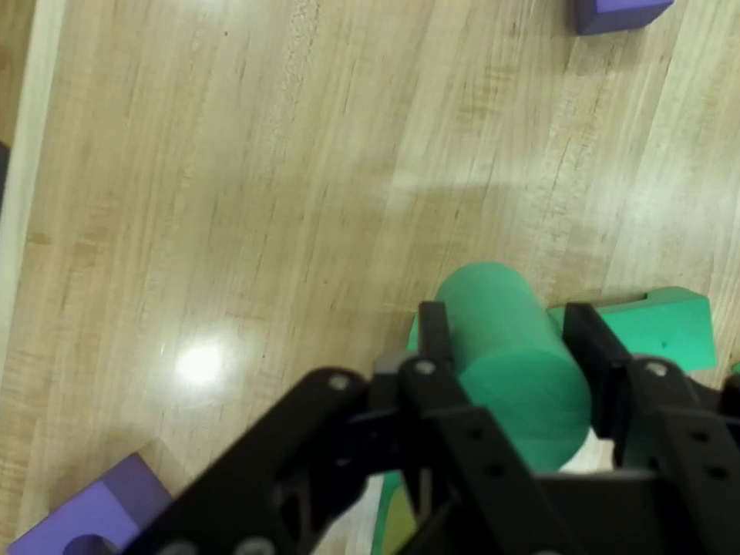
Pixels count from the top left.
Estimate the true distance between the cylinder at (506, 332) and the small green arch at (659, 332). Measure in millimeters. Number only.
Answer: 165
Range to the small green arch at (659, 332)? Measure in millimeters. Number only.
Answer: 280
What's the camera depth reading for the spot at pixel (603, 116)? Measure in millimeters. Number only.
Answer: 309
Work out how far the spot at pixel (261, 186) is from the camera's viewpoint. Measure in millimeters. Number only.
Answer: 343
Which has the larger depth value, the spot at pixel (103, 154) or the cylinder at (506, 332)?
Answer: spot at pixel (103, 154)
